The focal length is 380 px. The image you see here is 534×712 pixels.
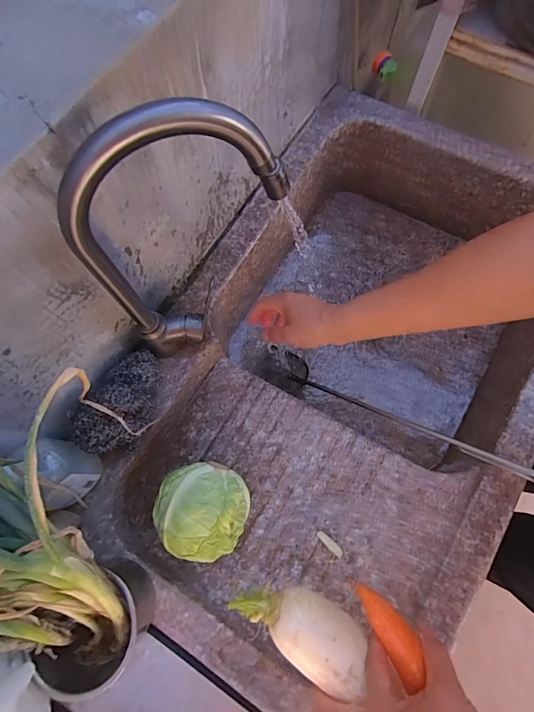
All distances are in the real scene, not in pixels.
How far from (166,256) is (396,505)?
440 mm

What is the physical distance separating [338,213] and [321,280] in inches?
6.27

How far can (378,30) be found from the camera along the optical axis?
0.75 m

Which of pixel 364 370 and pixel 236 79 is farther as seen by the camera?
pixel 364 370

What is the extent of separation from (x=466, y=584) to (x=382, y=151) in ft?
2.25

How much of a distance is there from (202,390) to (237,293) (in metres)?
0.17

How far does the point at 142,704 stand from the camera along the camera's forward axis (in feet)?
1.43

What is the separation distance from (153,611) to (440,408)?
533 mm

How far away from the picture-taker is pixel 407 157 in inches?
26.94

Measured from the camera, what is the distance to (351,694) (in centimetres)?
31.9

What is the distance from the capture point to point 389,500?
49.4cm

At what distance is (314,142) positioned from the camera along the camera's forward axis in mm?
650

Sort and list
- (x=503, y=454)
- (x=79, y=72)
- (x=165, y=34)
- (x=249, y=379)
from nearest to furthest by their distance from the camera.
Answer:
1. (x=79, y=72)
2. (x=165, y=34)
3. (x=503, y=454)
4. (x=249, y=379)

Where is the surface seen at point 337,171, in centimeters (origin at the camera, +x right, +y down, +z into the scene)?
(14.0, -36.5, 75.5)

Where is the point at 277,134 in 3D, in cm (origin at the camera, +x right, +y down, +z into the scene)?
(1.6, -34.6, 59.7)

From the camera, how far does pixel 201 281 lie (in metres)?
0.58

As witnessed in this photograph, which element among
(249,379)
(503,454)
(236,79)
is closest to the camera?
(236,79)

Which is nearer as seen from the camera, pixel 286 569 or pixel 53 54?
pixel 53 54

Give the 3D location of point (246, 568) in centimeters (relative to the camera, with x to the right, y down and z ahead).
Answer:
(-2.7, 27.8, 49.8)

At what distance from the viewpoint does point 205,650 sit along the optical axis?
43.7 centimetres

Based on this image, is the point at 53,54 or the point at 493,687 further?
the point at 493,687

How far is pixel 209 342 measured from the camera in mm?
551

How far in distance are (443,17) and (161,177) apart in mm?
485
